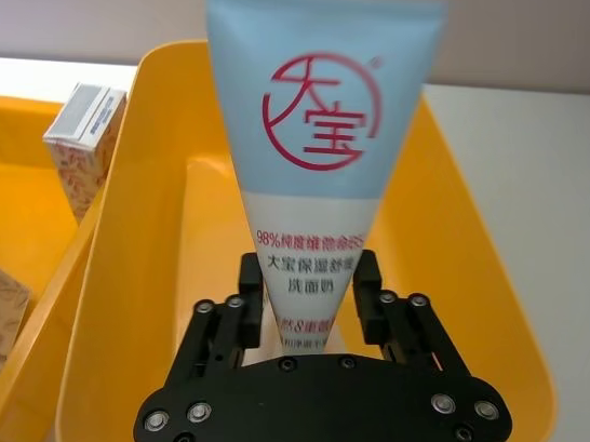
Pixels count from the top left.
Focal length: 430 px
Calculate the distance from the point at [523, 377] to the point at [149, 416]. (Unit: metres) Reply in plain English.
A string stretched from the point at [523, 377] to the point at [149, 416] would measure 0.163m.
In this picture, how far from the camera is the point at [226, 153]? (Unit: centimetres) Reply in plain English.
The camera is separated from the point at [226, 153] by 40.6cm.
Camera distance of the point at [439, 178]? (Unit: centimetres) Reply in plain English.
The point at [439, 178] has a depth from the camera of 27.7cm.
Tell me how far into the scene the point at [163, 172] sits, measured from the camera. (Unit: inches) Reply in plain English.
The point at [163, 172] lies at roughly 13.4in from the camera.
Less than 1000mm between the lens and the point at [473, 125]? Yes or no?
yes
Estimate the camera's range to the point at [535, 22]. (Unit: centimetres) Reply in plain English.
From the viewpoint of this photo, the point at [535, 22] is 46.7cm away.
